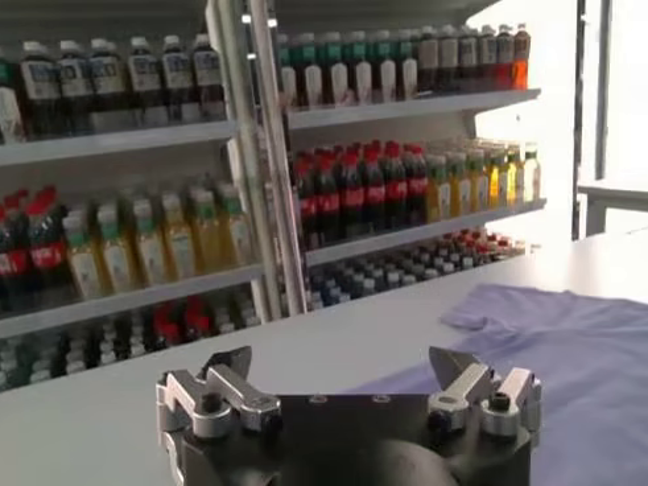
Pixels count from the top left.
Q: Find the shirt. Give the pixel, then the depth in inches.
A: (605, 357), 16.9 inches
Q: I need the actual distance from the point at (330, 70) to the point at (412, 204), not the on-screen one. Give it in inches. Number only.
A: 17.1
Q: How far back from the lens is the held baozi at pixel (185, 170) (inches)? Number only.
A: Not in frame.
